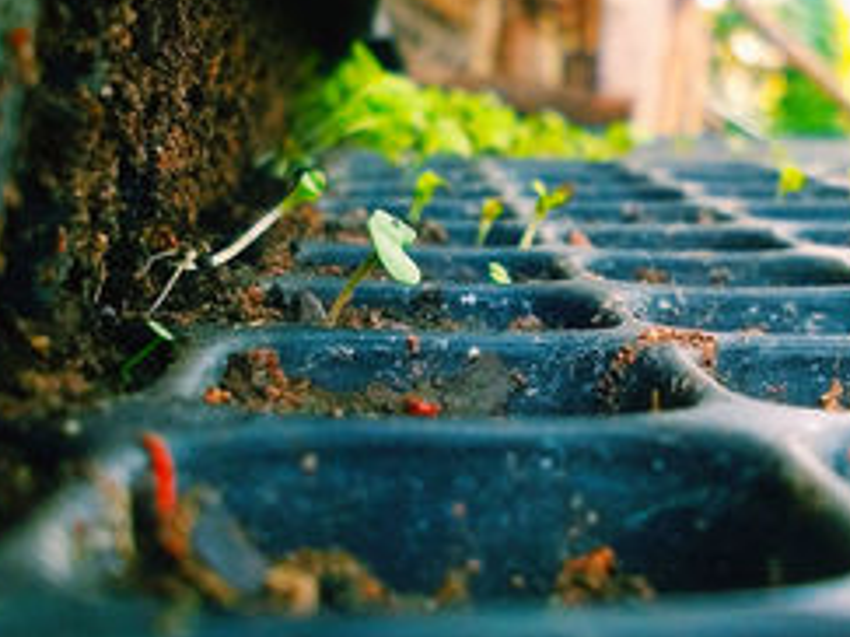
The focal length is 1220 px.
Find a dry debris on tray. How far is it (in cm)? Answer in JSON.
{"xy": [599, 582], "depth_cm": 7.5}
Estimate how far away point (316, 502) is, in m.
0.07
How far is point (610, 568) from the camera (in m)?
0.08
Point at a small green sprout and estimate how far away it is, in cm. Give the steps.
Location: (243, 239)
Edge pixels: (145, 313), (327, 180)
Apparent size = √((327 − 145)² + (313 − 180)²) = 225 px
Real size ≈ 2.5 cm
Distance from the camera = focal length × real size ÷ apparent size = 1220 × 2.5 ÷ 225 = 13.6 cm
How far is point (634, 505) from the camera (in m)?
0.08
